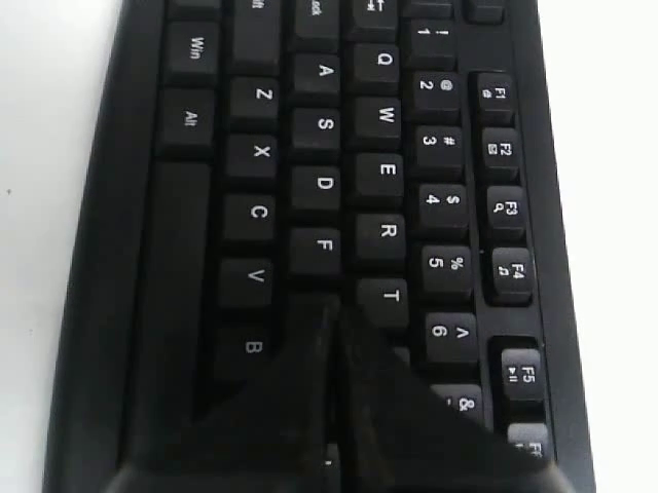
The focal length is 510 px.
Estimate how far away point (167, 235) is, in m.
0.141
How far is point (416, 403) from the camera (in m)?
0.074
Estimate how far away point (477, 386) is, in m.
0.135
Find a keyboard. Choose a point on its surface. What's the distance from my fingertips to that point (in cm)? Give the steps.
Where the fingertips would meet: at (335, 367), depth ≈ 12.0 cm
Keyboard: at (348, 153), depth ≈ 15.3 cm
Ahead = object depth − fingertip depth = 15.3 − 12.0 = 3.3 cm
Right of the fingertips ≈ 0.4 cm
Down from the fingertips ≈ -5.6 cm
Total distance = √(ahead² + right² + down²) = √(3.3² + 0.4² + (-5.6)²) = 6.5 cm
